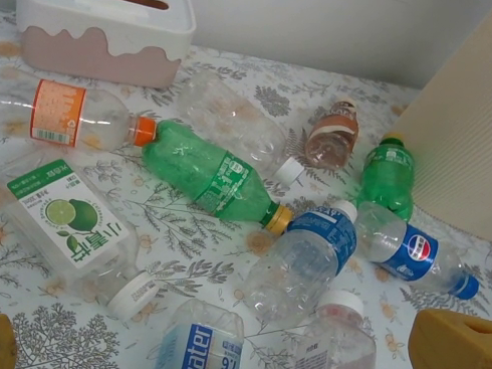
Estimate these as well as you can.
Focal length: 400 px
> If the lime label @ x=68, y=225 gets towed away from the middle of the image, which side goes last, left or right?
right
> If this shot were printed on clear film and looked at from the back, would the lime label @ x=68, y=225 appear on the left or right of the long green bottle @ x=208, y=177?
right
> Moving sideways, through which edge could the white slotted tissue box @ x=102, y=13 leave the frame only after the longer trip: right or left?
right
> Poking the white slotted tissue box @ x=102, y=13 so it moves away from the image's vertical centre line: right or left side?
right
